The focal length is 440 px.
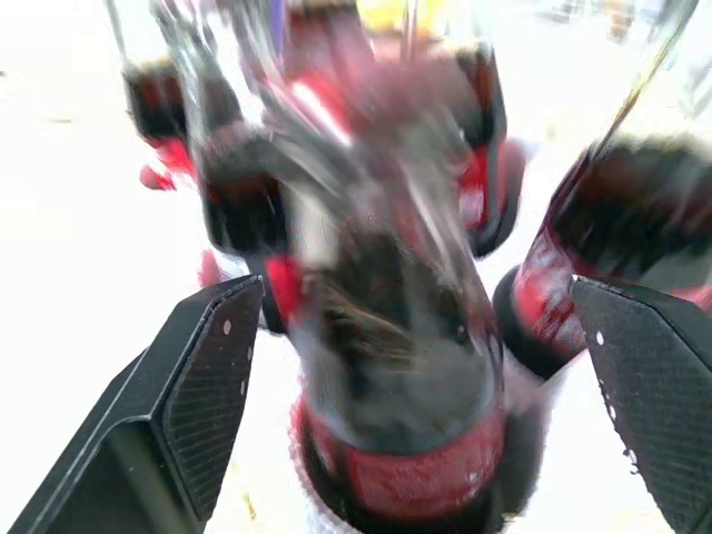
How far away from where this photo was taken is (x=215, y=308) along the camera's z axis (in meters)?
0.076

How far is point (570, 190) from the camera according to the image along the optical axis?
135 mm

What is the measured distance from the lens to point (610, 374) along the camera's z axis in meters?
0.087

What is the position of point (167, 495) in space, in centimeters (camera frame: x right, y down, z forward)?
(-2.6, 3.3, 6.2)

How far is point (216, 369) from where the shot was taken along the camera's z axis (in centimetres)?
7.4

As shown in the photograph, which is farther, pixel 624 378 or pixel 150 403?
pixel 624 378

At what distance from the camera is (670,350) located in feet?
0.227

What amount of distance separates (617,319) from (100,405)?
0.295ft

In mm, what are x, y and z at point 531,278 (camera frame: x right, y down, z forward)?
(64, 4, 155)

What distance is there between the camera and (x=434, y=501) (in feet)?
0.341

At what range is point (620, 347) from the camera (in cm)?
8.4

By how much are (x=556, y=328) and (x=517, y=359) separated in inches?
0.90

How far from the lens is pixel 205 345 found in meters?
0.070

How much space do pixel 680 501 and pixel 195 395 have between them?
0.076m

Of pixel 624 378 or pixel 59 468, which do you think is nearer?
pixel 59 468

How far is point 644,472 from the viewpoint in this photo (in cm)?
7.5

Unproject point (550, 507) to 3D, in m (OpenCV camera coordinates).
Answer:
(0.046, 0.056, 0.101)

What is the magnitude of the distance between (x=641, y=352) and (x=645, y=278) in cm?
5.8

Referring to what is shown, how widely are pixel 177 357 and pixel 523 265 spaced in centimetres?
13.3
